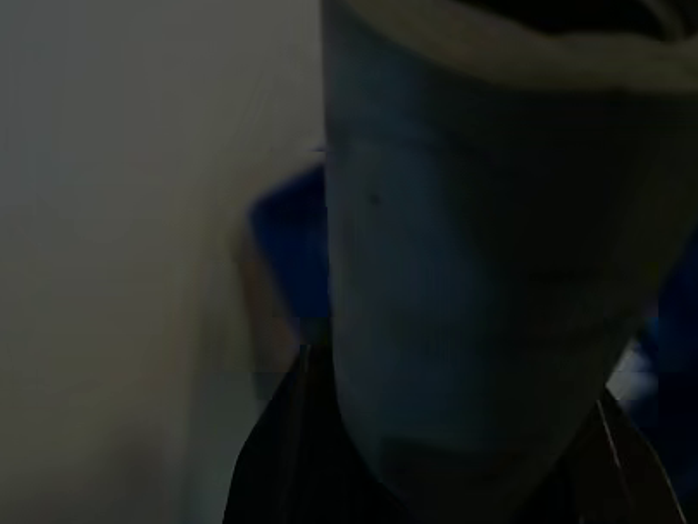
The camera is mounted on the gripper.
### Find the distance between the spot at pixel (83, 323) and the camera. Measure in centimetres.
36.5 cm

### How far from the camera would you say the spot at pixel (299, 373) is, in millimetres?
76 mm

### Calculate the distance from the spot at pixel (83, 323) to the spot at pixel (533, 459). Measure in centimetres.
33.5 cm

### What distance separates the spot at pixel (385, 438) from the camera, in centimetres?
6.5 cm

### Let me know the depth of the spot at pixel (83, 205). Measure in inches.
13.4 in

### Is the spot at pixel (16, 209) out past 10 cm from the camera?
yes

